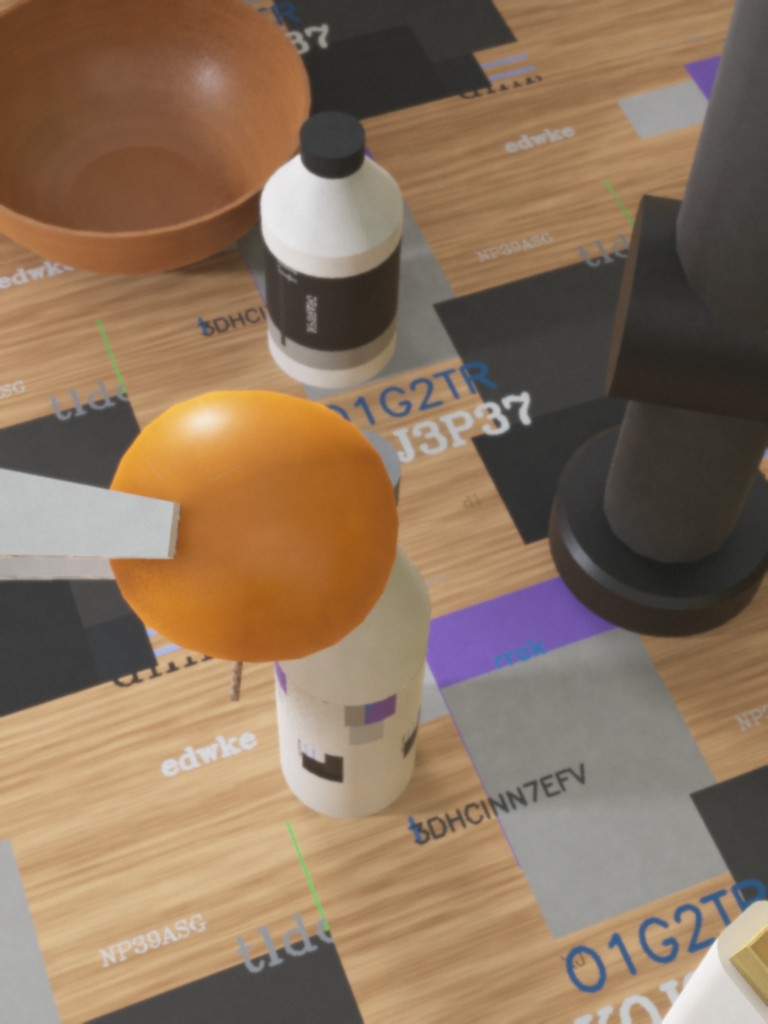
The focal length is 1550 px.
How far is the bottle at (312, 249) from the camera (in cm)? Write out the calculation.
Actual span ≈ 6.6 cm
Endpoints: (263, 249), (400, 249)
Span in pixels = 400 - 263 = 137 px
Depth = focal length × actual span / span in pixels = 1550 × 6.6 / 137 = 74.7 cm
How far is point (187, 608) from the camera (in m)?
0.366
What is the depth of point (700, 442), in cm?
63.3
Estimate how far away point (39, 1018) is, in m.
0.629
